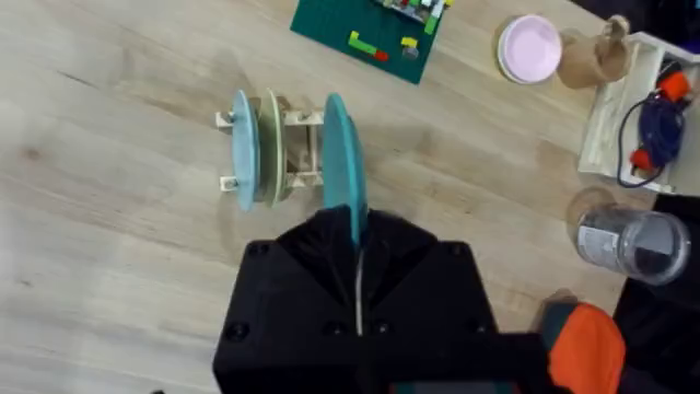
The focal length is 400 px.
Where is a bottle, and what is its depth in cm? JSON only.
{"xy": [632, 241], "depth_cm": 47.7}
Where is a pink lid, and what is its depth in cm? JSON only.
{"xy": [531, 38], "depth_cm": 49.8}
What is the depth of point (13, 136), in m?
0.389
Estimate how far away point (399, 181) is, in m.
0.486
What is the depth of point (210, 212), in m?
0.438
